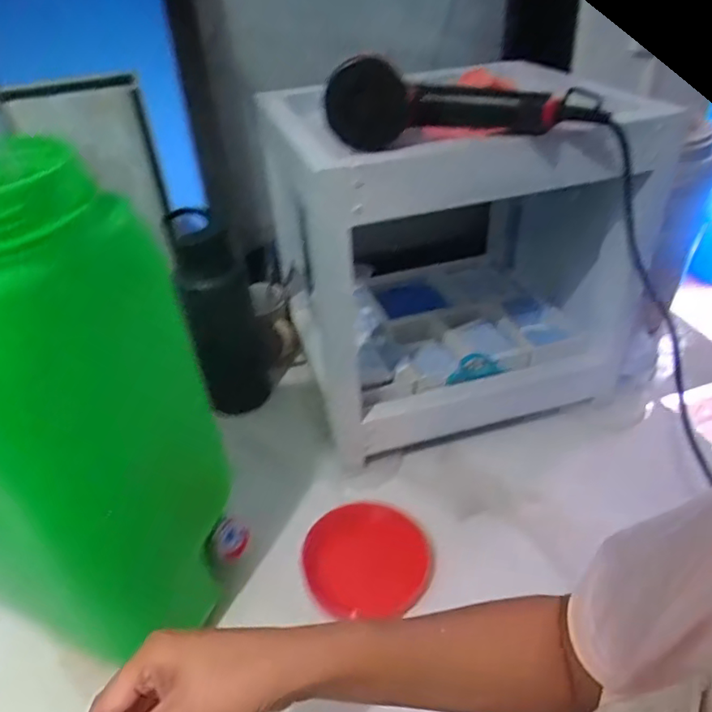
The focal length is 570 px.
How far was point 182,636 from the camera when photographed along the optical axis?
319 mm

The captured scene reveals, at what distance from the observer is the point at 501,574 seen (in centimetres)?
56.1

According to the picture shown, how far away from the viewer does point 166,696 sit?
0.994ft

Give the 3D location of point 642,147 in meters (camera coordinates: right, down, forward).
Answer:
(0.253, -0.184, 0.502)

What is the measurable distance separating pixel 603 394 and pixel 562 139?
34.4 cm

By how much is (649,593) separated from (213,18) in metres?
0.660

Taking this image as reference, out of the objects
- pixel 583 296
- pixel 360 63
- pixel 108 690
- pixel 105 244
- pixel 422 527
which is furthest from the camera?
pixel 583 296

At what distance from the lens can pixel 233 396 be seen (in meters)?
0.781

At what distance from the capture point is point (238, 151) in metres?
0.719

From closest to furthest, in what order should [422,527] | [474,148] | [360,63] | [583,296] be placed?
[360,63] < [474,148] < [422,527] < [583,296]

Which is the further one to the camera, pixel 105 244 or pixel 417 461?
pixel 417 461

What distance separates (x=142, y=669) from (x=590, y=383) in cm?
56.2

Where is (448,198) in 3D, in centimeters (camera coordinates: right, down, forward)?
(7.9, -13.4, 48.2)

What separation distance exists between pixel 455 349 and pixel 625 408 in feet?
0.725

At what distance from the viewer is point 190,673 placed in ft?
1.011

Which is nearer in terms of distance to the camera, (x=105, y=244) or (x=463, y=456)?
(x=105, y=244)

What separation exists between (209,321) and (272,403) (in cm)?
13.1

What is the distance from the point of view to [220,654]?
0.316 meters

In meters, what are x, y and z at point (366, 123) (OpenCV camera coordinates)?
(0.010, -0.204, 0.500)

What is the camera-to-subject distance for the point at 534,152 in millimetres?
486

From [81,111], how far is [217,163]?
17.6 cm

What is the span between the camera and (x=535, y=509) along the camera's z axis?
0.615 meters
